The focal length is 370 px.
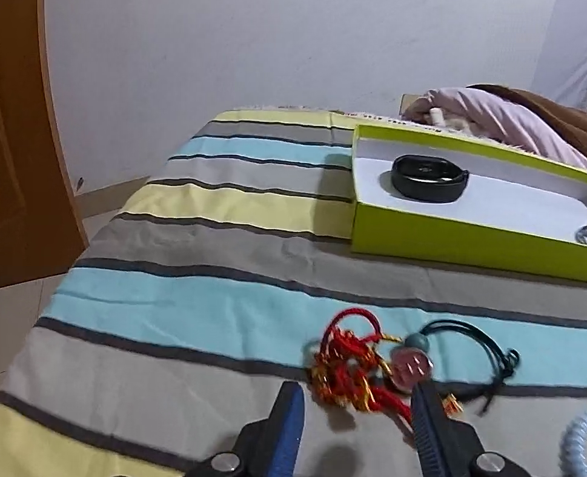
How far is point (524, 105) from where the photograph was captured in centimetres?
61.8

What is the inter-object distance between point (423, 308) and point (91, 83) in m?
1.20

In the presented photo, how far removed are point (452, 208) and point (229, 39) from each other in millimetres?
1059

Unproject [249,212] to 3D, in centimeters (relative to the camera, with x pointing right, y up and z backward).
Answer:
(-3.1, 1.8, -25.8)

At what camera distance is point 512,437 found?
12.6cm

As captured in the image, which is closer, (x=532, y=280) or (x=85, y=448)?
(x=85, y=448)

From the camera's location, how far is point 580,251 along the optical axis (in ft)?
0.64

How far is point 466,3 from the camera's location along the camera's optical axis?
118.1 cm

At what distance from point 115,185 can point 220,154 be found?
1.01 meters

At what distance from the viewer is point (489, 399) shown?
0.14m

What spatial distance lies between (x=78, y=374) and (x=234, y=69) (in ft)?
3.81

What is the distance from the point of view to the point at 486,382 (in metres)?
0.15

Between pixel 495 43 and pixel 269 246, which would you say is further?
pixel 495 43

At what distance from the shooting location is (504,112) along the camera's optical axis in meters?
0.59

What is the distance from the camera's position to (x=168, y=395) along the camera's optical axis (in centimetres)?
14.6

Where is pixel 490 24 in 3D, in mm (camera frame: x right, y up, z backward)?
(786, 974, -1263)

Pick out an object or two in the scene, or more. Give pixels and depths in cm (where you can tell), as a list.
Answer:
- black band (429, 176)
- green box (501, 242): 20.3 cm

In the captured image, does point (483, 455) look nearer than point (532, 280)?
Yes
